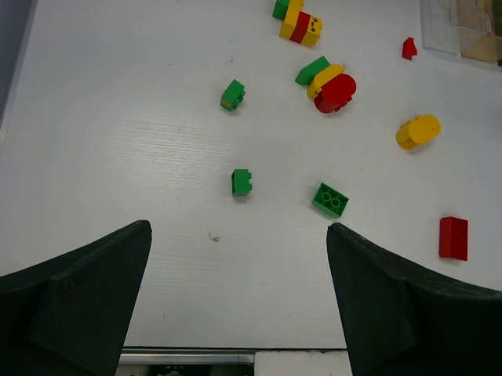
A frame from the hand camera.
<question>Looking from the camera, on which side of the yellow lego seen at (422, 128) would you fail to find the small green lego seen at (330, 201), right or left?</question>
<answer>Right.</answer>
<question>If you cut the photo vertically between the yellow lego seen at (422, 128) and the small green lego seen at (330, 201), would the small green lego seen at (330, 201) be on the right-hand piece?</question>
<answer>No.</answer>
